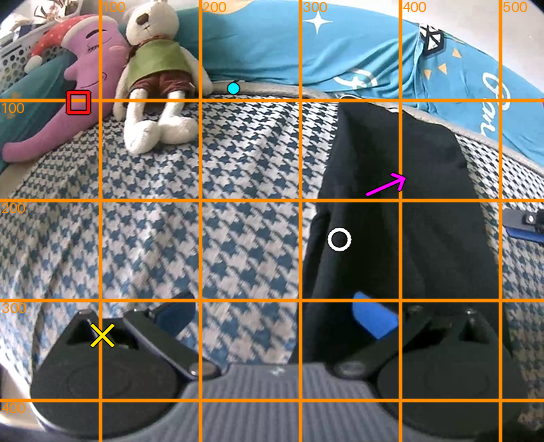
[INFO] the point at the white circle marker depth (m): 0.175
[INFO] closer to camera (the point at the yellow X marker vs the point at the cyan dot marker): point at the yellow X marker
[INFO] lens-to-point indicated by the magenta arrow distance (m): 0.232
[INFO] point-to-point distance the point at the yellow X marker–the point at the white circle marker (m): 0.153
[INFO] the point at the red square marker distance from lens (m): 0.292
